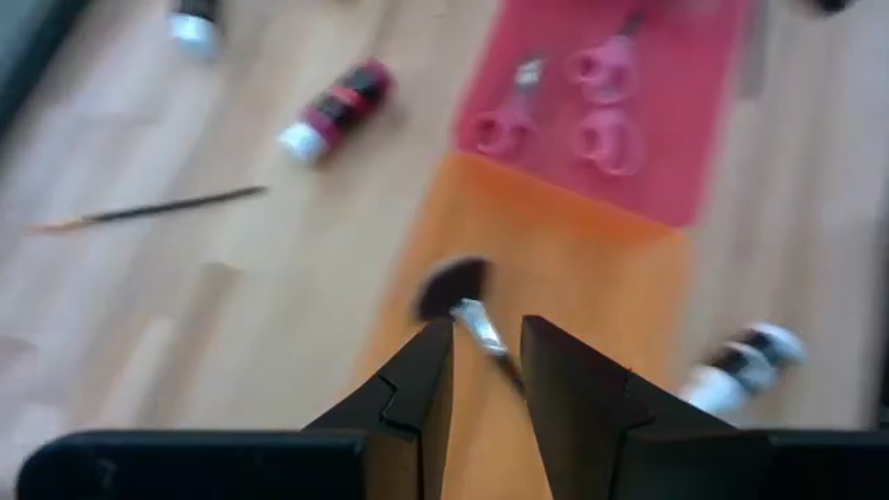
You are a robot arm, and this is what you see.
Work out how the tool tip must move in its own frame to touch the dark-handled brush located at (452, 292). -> left: 0.8cm, down: 9.0cm and forward: 21.8cm
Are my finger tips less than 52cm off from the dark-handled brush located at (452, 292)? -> yep
